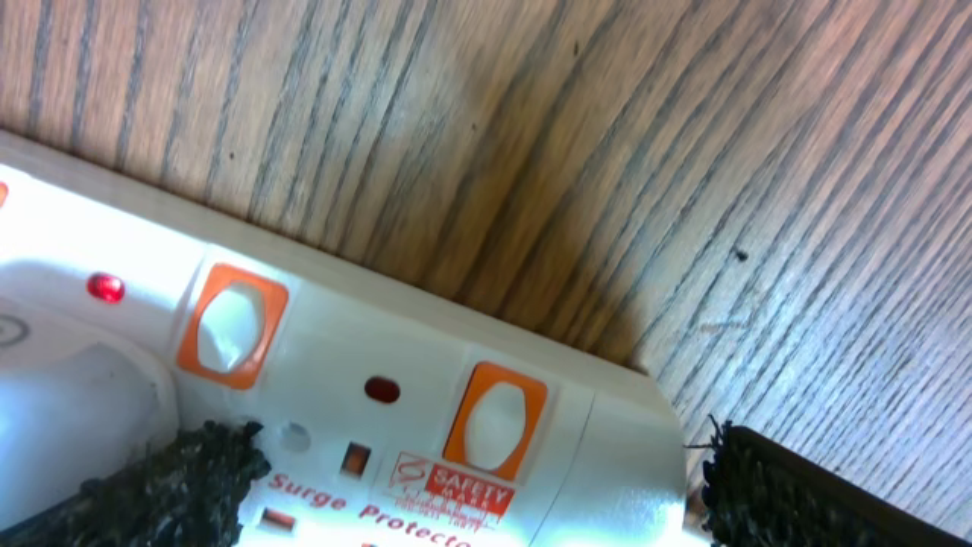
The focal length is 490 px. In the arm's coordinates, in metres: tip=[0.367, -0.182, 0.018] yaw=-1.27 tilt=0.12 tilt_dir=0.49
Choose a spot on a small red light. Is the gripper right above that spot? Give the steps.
Small red light: at (107, 287)
Going straight down, the gripper lands at: (481, 449)
Error right in the picture: about -0.068 m
Error up in the picture: about 0.031 m
Picture right, in the arm's axes = (cos(yaw), sin(yaw)) = (cos(-1.27), sin(-1.27)) = (0.296, -0.955)
Picture up, in the arm's axes = (-sin(yaw), cos(yaw)) = (0.955, 0.296)
Move = error right * picture right + error up * picture up = -0.068 * (0.296, -0.955) + 0.031 * (0.955, 0.296) = (0.009, 0.074) m
New position = tip + move = (0.367, -0.182) + (0.009, 0.074) = (0.376, -0.108) m
Length of the move = sqrt(0.009^2 + 0.074^2) = 0.075 m
Lined up (within 0.02 m)? 0.075 >= 0.02, so no
